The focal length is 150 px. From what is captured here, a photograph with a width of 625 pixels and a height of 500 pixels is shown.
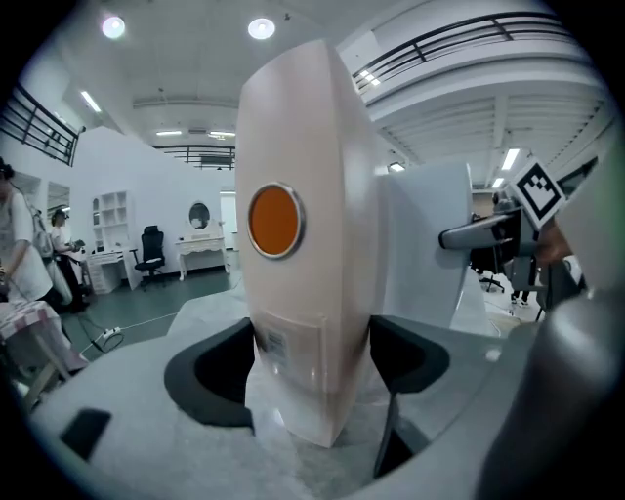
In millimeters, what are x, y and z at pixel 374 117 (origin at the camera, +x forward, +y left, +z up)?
(1557, -852, 1760)

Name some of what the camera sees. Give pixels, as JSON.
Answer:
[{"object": "pink box", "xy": [303, 293]}, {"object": "orange round sticker", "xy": [274, 222]}, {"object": "pale blue box", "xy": [425, 244]}]

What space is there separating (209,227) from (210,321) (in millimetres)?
3186

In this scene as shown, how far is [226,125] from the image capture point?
16.875 ft

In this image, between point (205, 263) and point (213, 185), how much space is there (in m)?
1.74

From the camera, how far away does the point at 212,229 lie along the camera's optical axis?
2.80 meters

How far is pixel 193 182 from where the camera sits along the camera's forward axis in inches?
98.55

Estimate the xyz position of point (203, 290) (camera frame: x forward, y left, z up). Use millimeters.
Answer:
(1933, 1692, -703)

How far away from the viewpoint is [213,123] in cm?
475.3

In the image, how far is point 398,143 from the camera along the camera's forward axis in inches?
93.50

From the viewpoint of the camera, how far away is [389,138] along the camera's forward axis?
2.17 m

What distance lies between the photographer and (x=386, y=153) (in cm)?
292.4

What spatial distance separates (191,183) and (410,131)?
443.9 cm

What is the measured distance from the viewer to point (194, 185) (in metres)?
2.53
